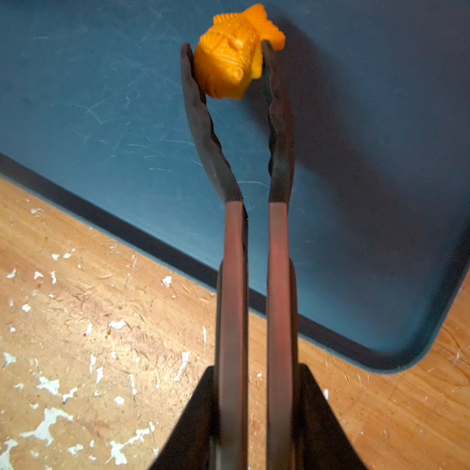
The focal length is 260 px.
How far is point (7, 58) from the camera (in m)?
0.179
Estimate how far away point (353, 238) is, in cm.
18.4
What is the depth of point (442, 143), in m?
0.185
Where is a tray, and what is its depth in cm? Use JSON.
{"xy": [52, 101], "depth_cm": 18.0}
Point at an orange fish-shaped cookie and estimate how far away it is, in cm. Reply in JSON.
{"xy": [230, 61], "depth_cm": 13.6}
